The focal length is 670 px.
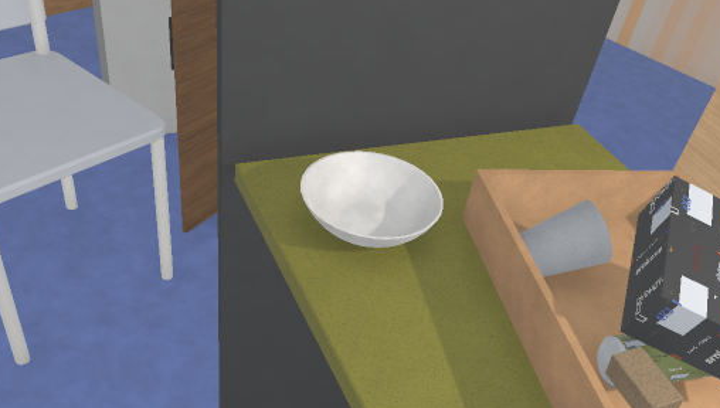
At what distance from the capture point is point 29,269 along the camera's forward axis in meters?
1.78

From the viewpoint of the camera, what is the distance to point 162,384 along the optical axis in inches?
61.31

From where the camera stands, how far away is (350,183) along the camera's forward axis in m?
0.84

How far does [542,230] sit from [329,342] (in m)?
0.27

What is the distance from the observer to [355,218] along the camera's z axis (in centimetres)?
80.2

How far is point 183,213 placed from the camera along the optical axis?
191.9 cm

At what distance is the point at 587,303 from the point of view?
2.423 feet

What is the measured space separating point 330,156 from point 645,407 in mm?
456

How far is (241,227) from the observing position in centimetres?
96.1

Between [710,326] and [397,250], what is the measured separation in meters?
0.35

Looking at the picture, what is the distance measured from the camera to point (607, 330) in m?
0.71

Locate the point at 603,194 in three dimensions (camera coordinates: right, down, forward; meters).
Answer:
(0.318, -0.014, 0.850)

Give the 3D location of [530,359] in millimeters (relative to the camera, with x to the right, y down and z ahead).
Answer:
(174, 159, 662)

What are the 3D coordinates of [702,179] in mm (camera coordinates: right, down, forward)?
(675, -52, 1257)

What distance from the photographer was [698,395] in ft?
2.13
